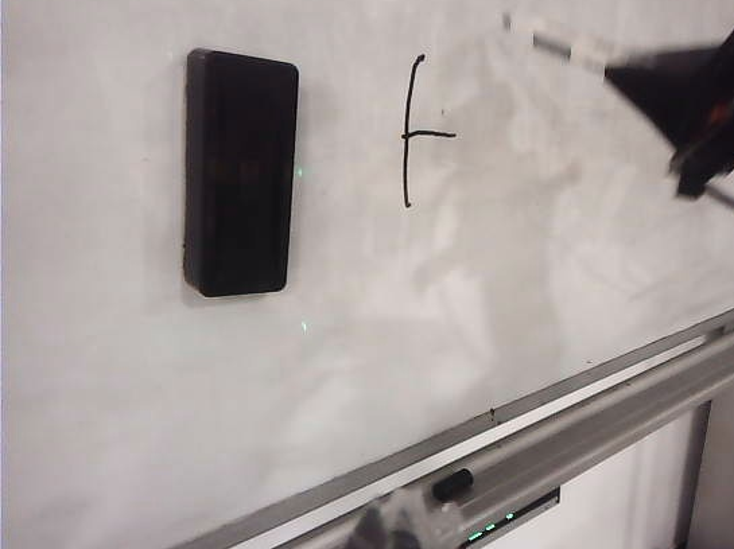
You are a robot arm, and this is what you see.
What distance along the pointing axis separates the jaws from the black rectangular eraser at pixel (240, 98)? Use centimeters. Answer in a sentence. Looking down the gripper's axis, the fingertips are behind the black rectangular eraser at pixel (240, 98) by 24.9 cm.
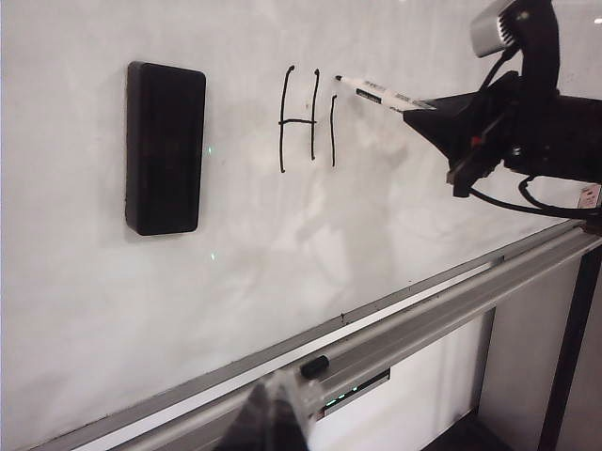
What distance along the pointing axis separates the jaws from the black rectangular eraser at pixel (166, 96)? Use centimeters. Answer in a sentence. Looking down the gripper's axis, the fingertips are behind the black rectangular eraser at pixel (166, 96) by 24.8 cm.
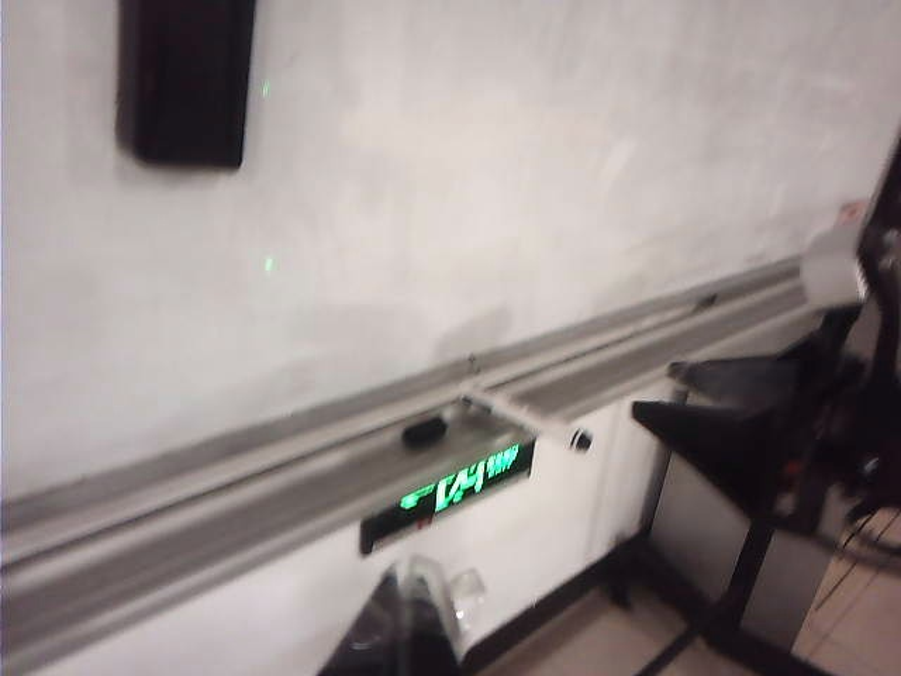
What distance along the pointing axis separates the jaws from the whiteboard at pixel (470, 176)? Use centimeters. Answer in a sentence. Looking down the gripper's axis, the fingertips are behind the whiteboard at pixel (470, 176) by 37.5 cm.
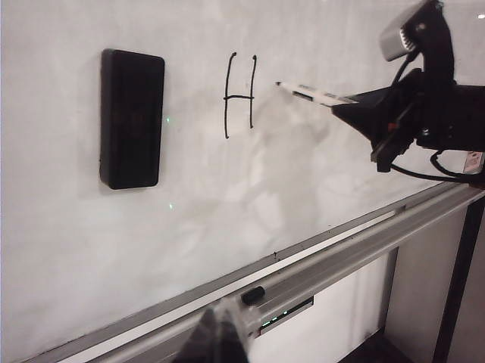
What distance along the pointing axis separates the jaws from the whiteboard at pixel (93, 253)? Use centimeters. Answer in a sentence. Looking down the gripper's axis, the fingertips are behind the whiteboard at pixel (93, 253) by 21.1 cm.
